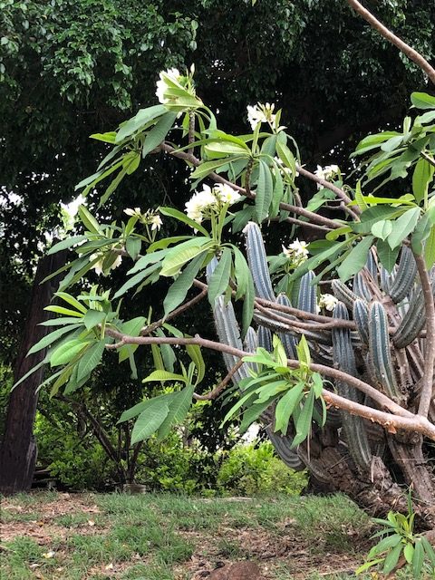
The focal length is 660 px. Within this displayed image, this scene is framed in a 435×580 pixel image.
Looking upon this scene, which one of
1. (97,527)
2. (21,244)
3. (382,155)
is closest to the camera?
(382,155)

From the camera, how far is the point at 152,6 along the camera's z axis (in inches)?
181

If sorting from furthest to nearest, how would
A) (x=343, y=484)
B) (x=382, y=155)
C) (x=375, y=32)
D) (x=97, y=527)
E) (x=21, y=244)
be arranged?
(x=21, y=244) → (x=375, y=32) → (x=97, y=527) → (x=343, y=484) → (x=382, y=155)

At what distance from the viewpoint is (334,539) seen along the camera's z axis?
11.1 ft

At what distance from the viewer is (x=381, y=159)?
1696mm

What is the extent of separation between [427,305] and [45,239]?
6.37 metres

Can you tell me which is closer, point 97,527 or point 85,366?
point 85,366

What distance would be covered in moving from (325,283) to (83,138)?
3.33m

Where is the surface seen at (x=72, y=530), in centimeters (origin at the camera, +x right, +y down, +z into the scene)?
(-89, 147, 402)

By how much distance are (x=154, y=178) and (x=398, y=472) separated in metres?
3.58

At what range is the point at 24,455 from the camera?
6699 millimetres

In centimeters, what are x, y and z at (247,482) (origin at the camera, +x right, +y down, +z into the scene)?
(37, 238, 814)

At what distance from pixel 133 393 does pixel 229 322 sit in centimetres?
486

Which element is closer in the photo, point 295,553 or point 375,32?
point 295,553

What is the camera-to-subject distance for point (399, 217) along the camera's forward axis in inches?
63.1

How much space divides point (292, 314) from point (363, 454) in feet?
2.50

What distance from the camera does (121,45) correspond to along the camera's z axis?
4375 mm

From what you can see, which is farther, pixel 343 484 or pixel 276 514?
pixel 276 514

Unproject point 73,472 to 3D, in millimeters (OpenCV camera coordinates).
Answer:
(-1733, 2203, 7961)

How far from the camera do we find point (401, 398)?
2.79m

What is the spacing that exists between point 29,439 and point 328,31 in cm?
485

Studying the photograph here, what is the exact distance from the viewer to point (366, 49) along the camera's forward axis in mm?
5383

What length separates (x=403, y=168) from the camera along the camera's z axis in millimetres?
1651
